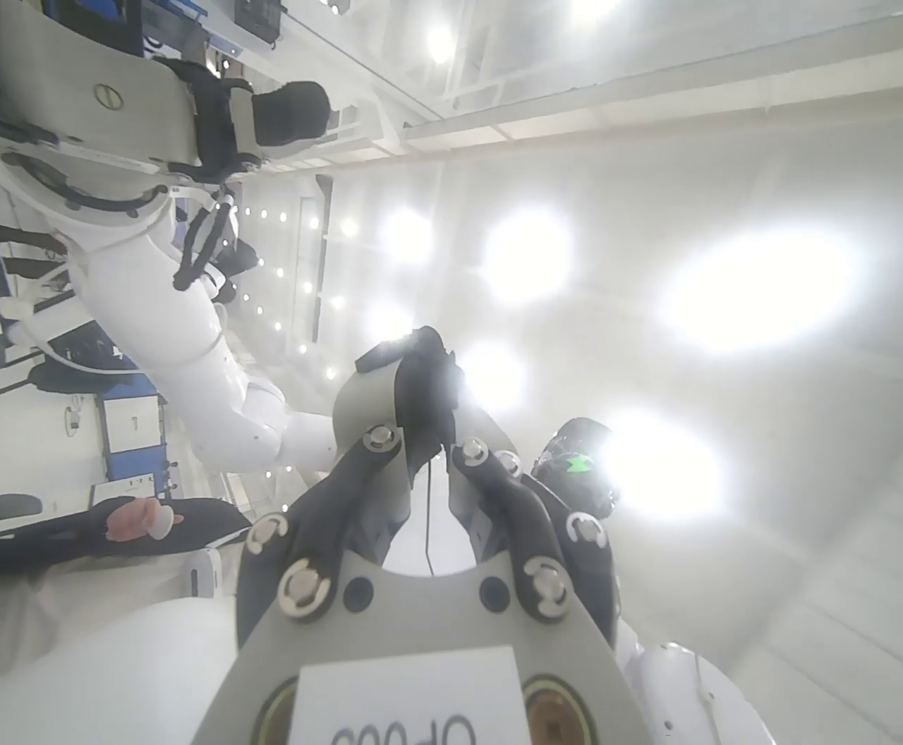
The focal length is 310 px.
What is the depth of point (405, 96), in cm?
516.3
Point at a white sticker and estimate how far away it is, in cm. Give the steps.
Position in the image: (465, 697)
Opposite edges: (296, 695), (521, 695)
Size in pixels = 521 − 296 = 225 px
Actual size ≈ 3.5 cm
Depth = focal length × actual size / size in pixels = 310 × 3.5 / 225 = 4.8 cm
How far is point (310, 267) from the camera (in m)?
6.515
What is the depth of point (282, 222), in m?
6.712
